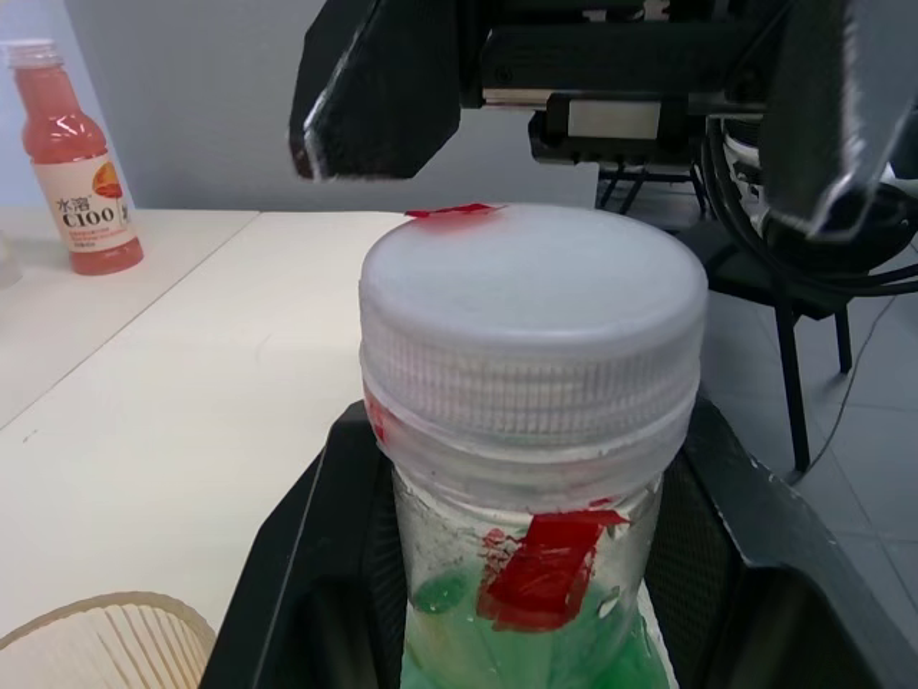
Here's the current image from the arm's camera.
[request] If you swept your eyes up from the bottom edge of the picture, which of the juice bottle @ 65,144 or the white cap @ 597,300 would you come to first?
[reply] the white cap
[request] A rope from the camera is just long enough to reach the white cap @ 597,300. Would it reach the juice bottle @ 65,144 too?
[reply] no
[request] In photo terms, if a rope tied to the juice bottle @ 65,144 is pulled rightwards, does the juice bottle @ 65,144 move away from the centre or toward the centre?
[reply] toward the centre
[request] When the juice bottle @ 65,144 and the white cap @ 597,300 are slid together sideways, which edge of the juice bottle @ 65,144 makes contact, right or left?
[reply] right
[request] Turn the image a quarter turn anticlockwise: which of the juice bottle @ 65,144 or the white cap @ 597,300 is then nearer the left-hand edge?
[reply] the juice bottle
